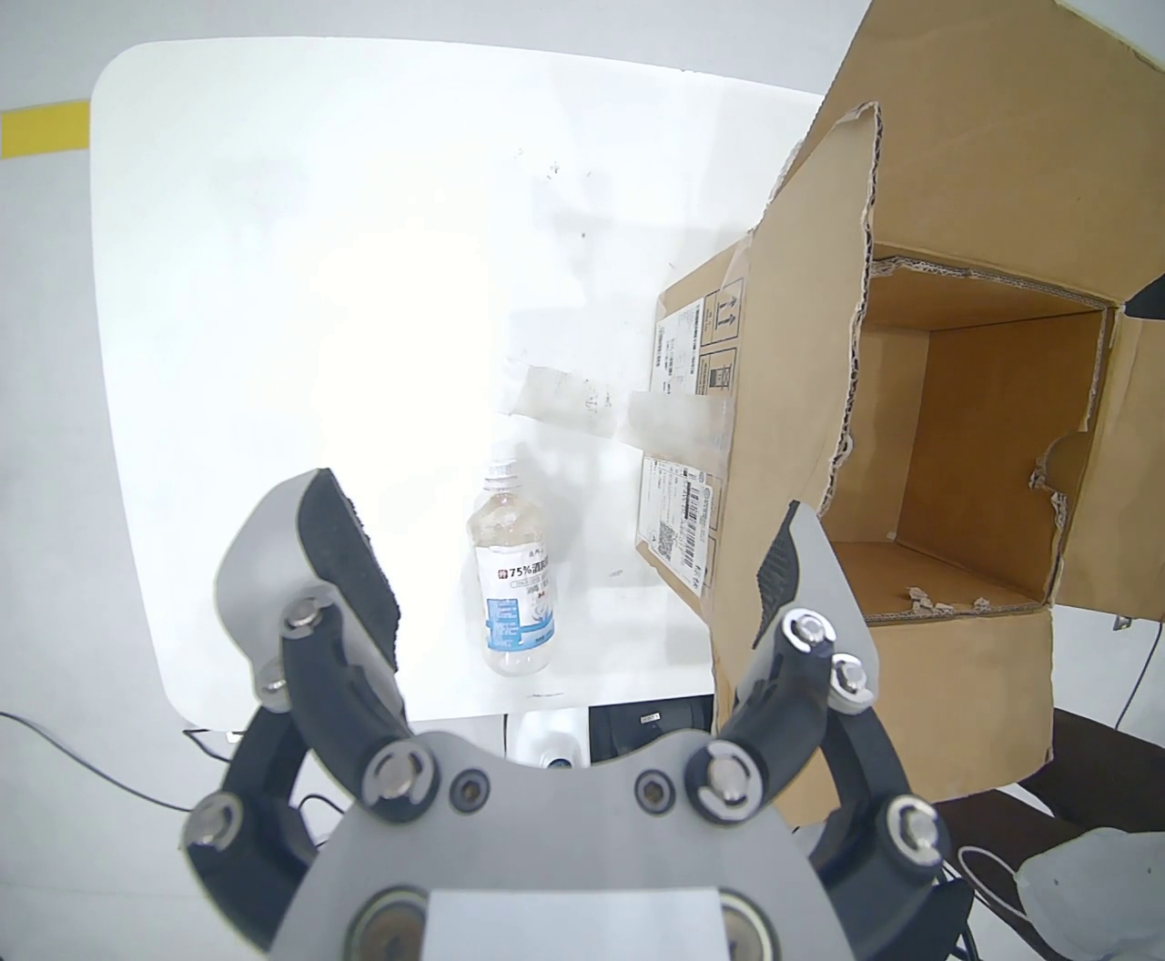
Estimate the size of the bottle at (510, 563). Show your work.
Physical span ≈ 18.7 cm
Opposite edges: (495, 455), (526, 673)
Span in the image = sqrt((526 - 495)^2 + (673 - 455)^2) = 220 px
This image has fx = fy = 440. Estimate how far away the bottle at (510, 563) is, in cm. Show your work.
Distance = focal length * physical span / span in the image = 440 * 18.7 / 220 = 37.4 cm
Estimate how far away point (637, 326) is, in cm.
38.6
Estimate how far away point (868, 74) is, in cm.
17.3
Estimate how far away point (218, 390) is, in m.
0.34
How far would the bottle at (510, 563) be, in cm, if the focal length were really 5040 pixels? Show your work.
Distance = focal length * physical span / span in the image = 5040 * 18.7 / 220 = 428.4 cm
